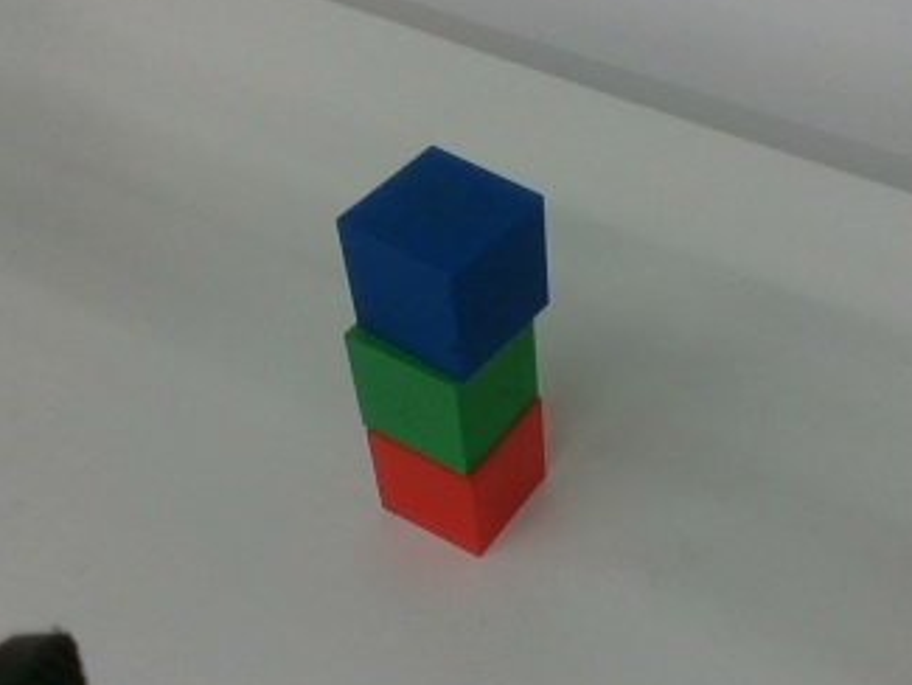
> For my lab report, what is the width of the blue cube at (441, 237)? Round it.
Something like 3 inches.
> What's the camera's distance to the green cube at (441, 414)? Round it.
Somewhere near 18 inches.
> What's the distance from my viewpoint to the blue cube at (441, 237)? Round it.
I'd say 16 inches.
